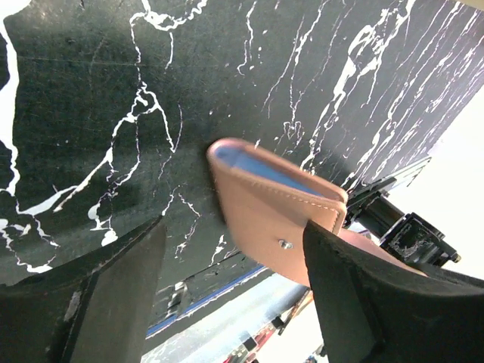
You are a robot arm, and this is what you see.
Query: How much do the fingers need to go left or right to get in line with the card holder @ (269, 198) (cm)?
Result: Right: 2.0 cm
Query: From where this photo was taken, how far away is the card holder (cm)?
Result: Approximately 16.7 cm
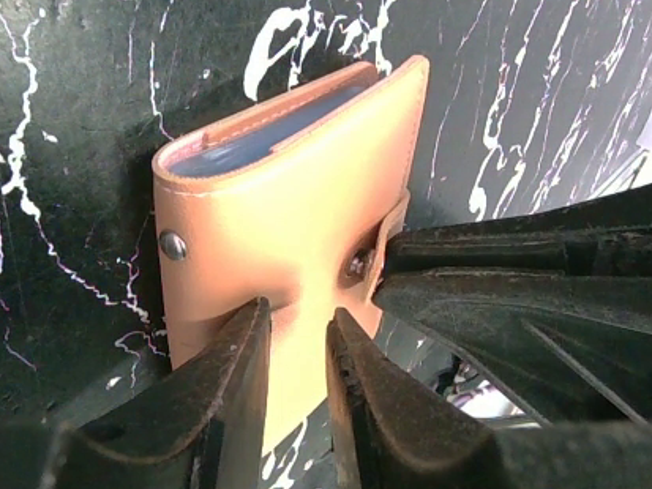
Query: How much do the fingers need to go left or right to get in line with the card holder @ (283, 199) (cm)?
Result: Left: 0.2 cm
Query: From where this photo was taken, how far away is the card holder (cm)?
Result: Approximately 12.5 cm
